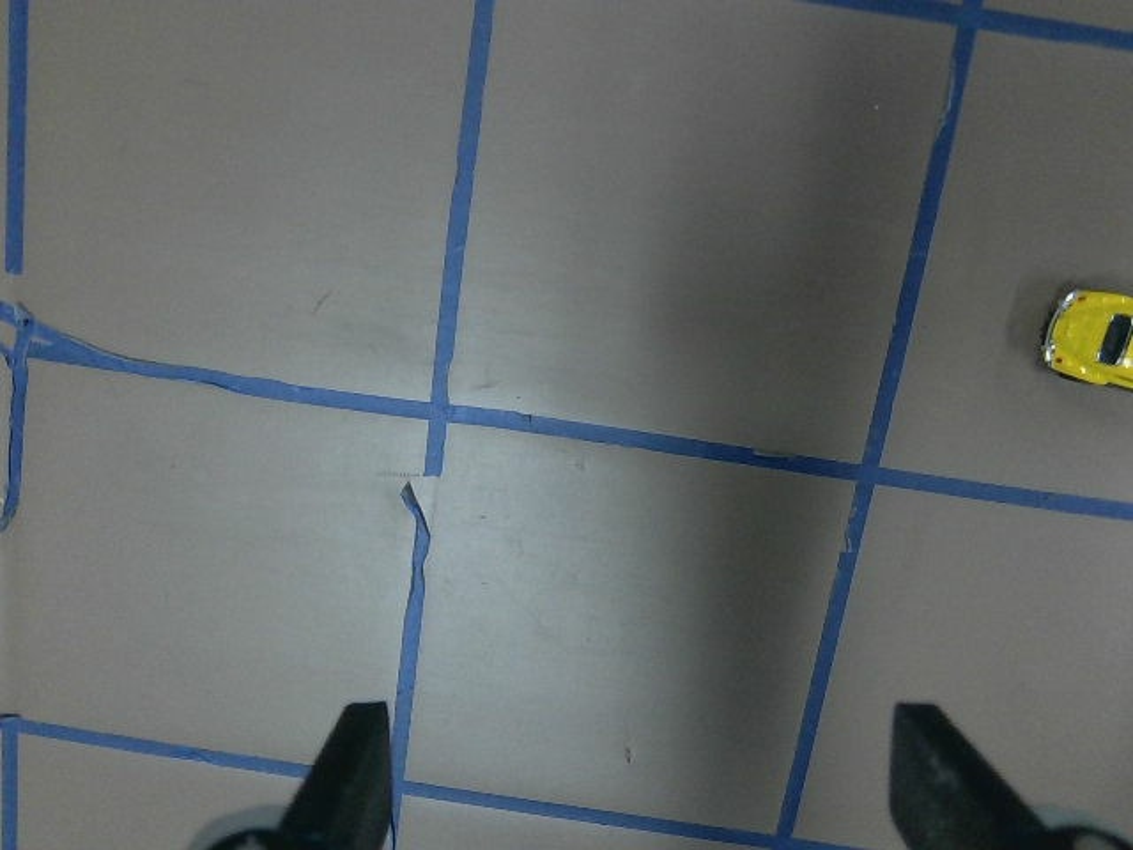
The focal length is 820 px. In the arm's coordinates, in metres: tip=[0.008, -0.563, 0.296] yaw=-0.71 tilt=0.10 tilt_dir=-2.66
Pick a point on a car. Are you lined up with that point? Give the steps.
Car: at (1091, 323)
Going straight down, the gripper lands at: (613, 424)
Gap right in the image ≈ 0.242 m
Gap up in the image ≈ 0.056 m
Image right, in the arm's axes = (cos(yaw), sin(yaw)) = (cos(-0.71), sin(-0.71)) = (0.758, -0.652)
Image up, in the arm's axes = (-sin(yaw), cos(yaw)) = (0.652, 0.758)
Move = gap right × image right + gap up × image up = 0.242 × (0.758, -0.652) + 0.056 × (0.652, 0.758) = (0.220, -0.115) m
Target = tip + move = (0.008, -0.563) + (0.220, -0.115) = (0.228, -0.678) m
Length of the move = √(0.220² + (-0.115)²) = 0.248 m
Lined up (within 0.02 m)? 0.248 ≥ 0.02, so no
